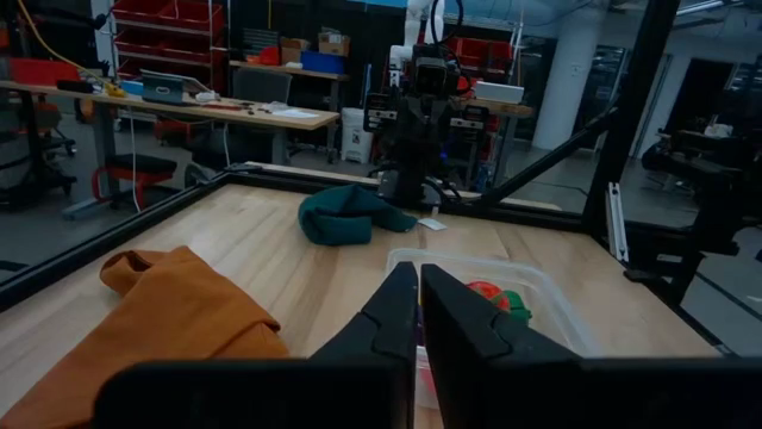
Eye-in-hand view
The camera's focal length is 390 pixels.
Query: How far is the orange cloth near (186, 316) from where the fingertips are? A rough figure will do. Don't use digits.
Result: Thirty centimetres
